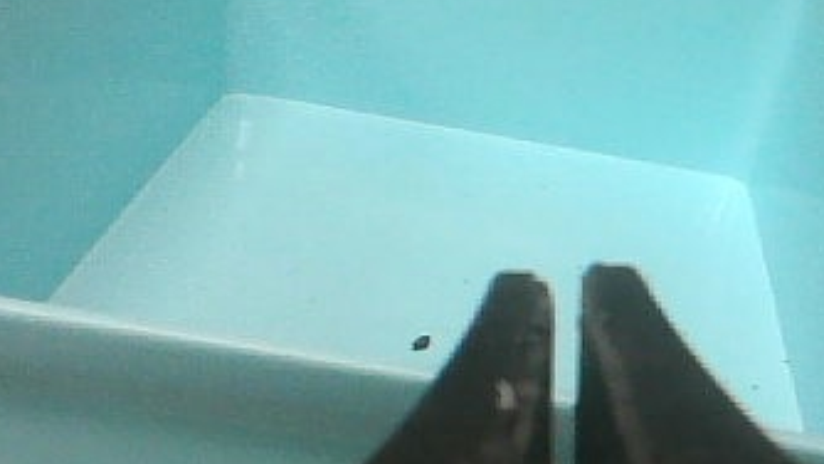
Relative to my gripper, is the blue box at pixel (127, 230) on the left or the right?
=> left
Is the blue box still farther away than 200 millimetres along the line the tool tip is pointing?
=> yes
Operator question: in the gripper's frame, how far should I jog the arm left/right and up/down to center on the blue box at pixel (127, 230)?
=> 135 millimetres to the left; 112 millimetres down
